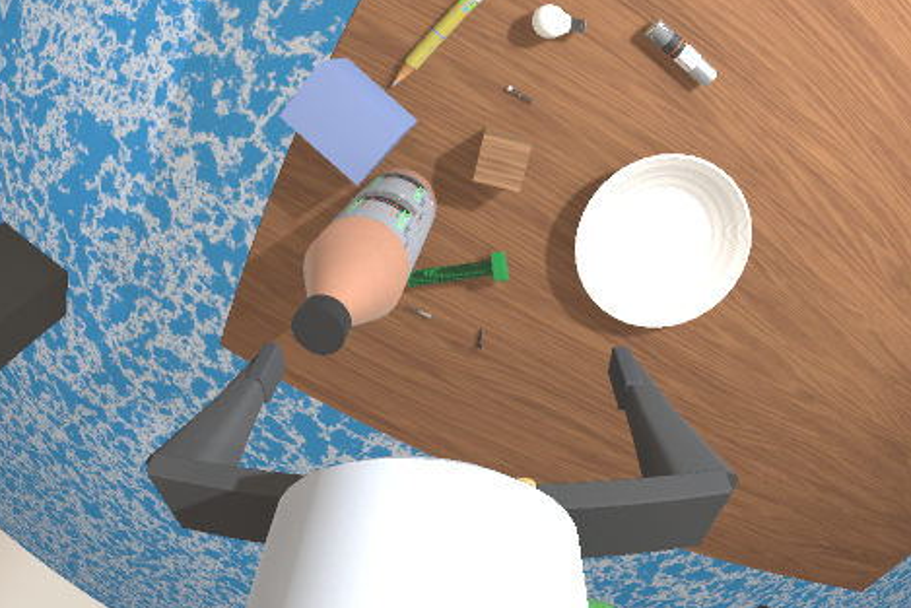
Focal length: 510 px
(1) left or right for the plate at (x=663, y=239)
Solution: Right.
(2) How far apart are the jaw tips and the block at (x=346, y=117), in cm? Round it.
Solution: 27 centimetres.
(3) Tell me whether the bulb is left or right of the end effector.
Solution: Right.
